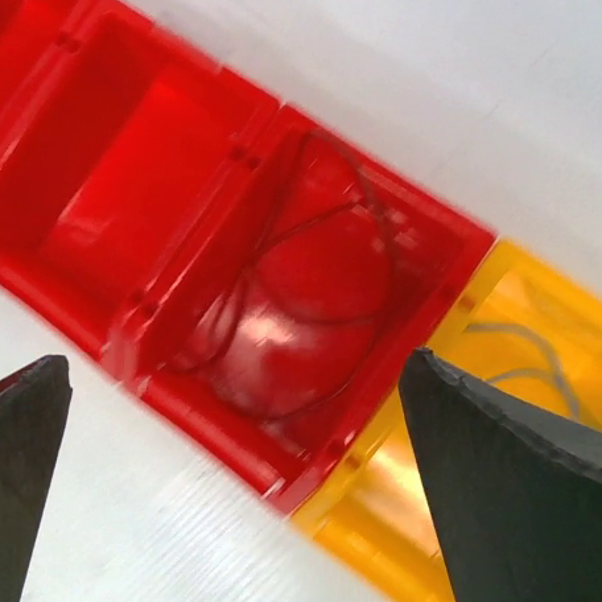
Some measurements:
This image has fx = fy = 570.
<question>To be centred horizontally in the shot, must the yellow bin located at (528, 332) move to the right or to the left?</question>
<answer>left</answer>
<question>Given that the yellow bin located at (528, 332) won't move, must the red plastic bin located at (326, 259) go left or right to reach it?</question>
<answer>right</answer>
